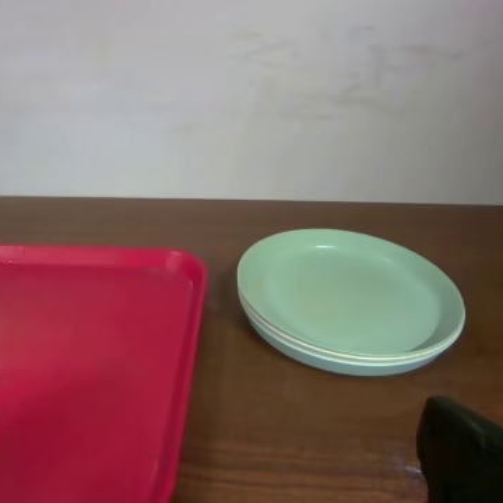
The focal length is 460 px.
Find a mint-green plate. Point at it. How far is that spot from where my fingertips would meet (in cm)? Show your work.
Where the fingertips would meet: pixel (199, 416), depth ≈ 9.5 cm
Mint-green plate: pixel (341, 291), depth ≈ 41.3 cm
Ahead = object depth - fingertip depth = 41.3 - 9.5 = 31.8 cm
Right of the fingertips ≈ 12.9 cm
Down from the fingertips ≈ 0.3 cm
Straight-line distance = √(ahead² + right² + down²) = √(31.8² + 12.9² + 0.3²) = 34.3 cm
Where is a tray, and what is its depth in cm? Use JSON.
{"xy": [53, 327], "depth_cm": 38.7}
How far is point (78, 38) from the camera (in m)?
0.542
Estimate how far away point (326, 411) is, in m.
0.306
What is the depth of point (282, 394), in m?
0.320
